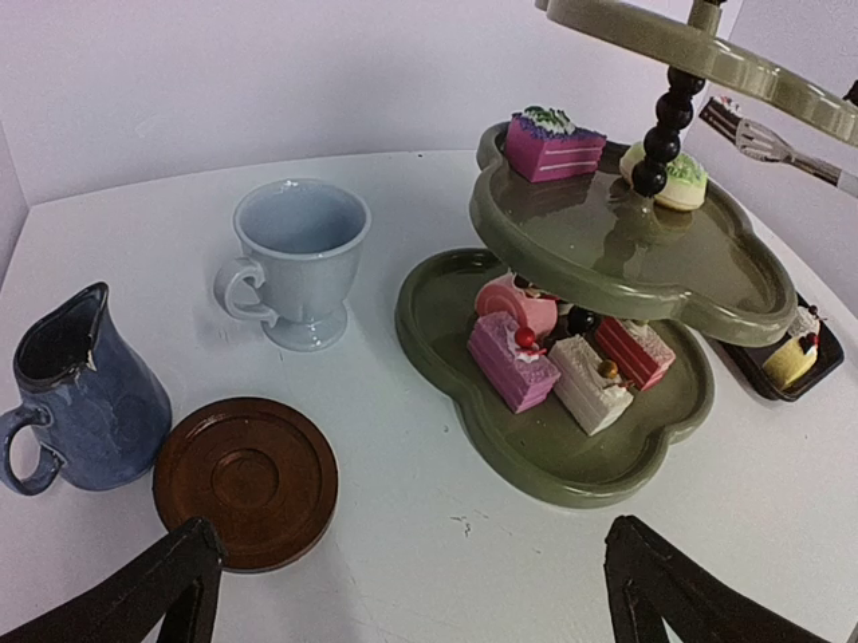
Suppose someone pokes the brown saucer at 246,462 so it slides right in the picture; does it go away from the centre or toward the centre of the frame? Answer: toward the centre
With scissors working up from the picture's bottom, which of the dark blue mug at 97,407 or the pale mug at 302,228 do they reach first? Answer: the dark blue mug
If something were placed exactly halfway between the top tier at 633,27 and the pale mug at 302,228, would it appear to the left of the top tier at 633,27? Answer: yes
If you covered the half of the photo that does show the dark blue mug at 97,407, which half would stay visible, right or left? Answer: right
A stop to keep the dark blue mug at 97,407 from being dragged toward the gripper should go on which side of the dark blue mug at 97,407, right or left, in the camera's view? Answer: right
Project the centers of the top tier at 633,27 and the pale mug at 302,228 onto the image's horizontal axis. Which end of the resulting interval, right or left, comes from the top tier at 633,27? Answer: right
